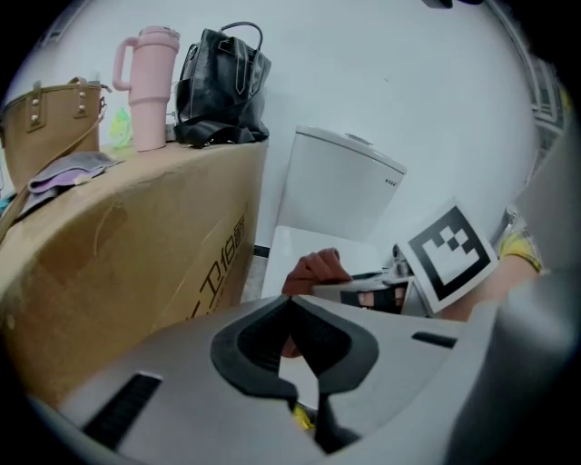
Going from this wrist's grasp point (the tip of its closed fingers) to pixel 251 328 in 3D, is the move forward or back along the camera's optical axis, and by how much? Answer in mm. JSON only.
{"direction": "back", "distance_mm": 46}

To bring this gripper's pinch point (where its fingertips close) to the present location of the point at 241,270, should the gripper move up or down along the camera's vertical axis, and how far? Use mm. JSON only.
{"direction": "down", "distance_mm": 95}

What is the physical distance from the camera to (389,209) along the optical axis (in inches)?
25.16

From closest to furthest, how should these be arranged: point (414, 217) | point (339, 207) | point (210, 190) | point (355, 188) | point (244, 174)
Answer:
point (210, 190), point (244, 174), point (355, 188), point (339, 207), point (414, 217)

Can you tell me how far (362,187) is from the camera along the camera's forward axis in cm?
36.8

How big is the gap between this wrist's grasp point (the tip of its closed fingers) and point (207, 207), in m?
0.16

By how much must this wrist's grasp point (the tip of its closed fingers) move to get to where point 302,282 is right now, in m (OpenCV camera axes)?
(0.009, 0.019, 0.074)

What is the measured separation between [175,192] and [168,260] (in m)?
0.07

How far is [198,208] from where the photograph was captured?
146 mm

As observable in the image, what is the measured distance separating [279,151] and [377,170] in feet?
1.21

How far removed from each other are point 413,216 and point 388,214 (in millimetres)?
198

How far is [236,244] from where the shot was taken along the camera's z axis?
363mm

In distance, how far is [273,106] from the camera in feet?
1.32

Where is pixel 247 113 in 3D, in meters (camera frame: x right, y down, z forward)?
(-0.108, -0.294, 0.270)

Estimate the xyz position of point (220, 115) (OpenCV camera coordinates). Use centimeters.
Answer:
(-15.0, -24.4, 22.0)

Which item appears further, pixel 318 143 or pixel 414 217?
pixel 414 217

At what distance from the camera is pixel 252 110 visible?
285 millimetres

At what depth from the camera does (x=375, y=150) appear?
30.4cm

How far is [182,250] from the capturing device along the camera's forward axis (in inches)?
5.10

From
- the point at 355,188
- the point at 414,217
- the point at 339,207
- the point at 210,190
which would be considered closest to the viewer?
the point at 210,190

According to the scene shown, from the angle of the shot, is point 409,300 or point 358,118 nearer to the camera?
point 409,300

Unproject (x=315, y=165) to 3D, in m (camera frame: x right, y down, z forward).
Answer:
(0.066, -0.175, 0.343)

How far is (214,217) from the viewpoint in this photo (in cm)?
20.3

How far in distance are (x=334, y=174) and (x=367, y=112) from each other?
36.0 cm

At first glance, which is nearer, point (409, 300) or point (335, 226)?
point (409, 300)

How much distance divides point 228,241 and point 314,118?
20.49 inches

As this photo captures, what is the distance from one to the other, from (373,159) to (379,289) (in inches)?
14.18
